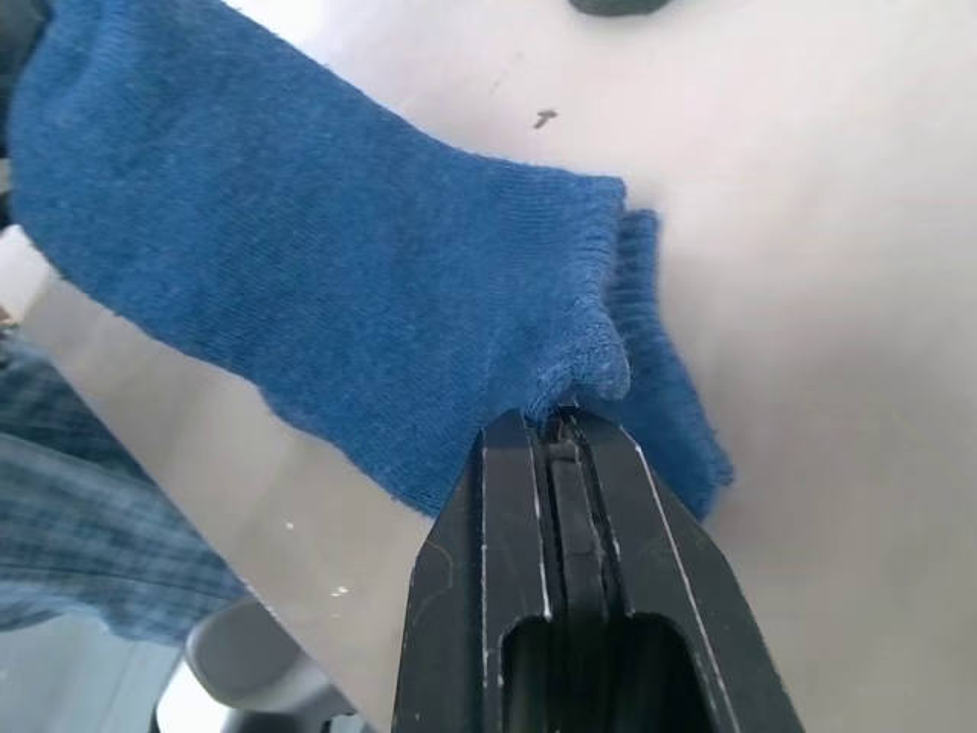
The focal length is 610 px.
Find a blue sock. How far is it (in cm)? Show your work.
Pixel: (405, 286)
Edge pixels: (256, 384), (381, 107)
Size in pixels = √((381 − 256)² + (384 − 107)²) = 304 px
Actual size ≈ 6.8 cm
Distance = focal length × actual size ÷ size in pixels = 610 × 6.8 ÷ 304 = 13.6 cm
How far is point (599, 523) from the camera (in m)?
0.066
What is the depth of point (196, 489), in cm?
20.9
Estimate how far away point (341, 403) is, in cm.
12.6
